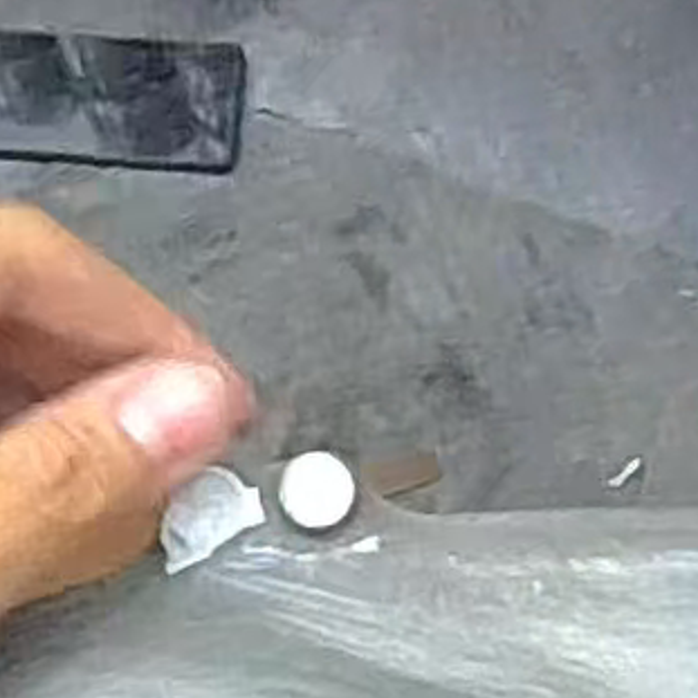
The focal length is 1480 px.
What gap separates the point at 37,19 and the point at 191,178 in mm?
133

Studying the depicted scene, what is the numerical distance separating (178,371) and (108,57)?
65.5 centimetres

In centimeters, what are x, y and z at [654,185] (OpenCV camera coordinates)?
(16.7, -8.9, 83.4)

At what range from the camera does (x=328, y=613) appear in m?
0.223

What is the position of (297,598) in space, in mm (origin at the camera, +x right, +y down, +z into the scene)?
(-8, 38, 225)

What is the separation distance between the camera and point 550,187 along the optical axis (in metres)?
0.830

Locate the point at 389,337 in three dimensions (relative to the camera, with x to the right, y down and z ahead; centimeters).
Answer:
(2.1, -0.5, 79.2)

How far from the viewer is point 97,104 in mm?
831

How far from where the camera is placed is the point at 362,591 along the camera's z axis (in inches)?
8.89

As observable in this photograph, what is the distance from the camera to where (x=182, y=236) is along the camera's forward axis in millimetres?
805

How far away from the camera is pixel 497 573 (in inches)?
8.90

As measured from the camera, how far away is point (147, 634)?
0.219 m

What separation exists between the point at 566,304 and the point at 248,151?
0.194m

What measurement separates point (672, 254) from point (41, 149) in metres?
0.351

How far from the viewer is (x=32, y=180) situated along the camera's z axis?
0.818 meters

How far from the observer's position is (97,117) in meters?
0.829
